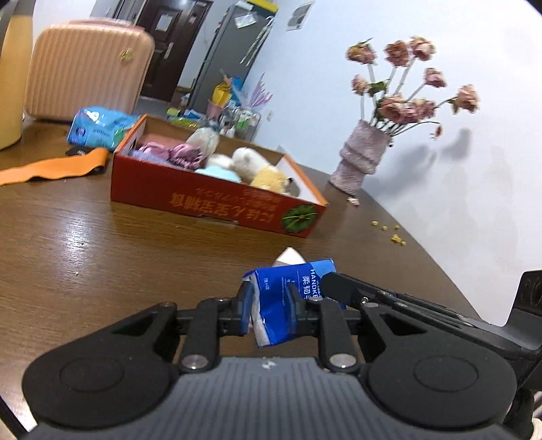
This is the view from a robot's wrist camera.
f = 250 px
Operator: Measure the straight-line distance from the table at [84, 243] to the blue tissue pack at [272, 301].
[a] 32.9 cm [b] 21.8 cm
Robot: [b]
Operator: Can you tell how far the blue tissue pack at [272, 301] is from the camera?
[a] 26.2 cm [b] 14.8 cm [c] 46.2 cm [d] 8.4 cm
Robot: [b]
Operator: What distance is the table at [84, 243] from the camera at?
[a] 40.7 cm [b] 12.1 cm [c] 6.6 cm [d] 22.2 cm
Robot: [d]
Operator: Distance between point [167, 51] and point [369, 209] please
[a] 223.6 cm [b] 110.2 cm [c] 453.7 cm
Robot: [c]
Operator: Quick one: depth of point [318, 310]?
[a] 2.4 cm [b] 4.8 cm [c] 1.2 cm [d] 9.7 cm
Robot: [d]
Operator: Point [167, 51]: more than 200 cm from the lens or not?
[a] No [b] Yes
Robot: [b]
Operator: What's the camera depth reading for point [426, 164]?
[a] 74.5 cm [b] 40.5 cm
Robot: [a]
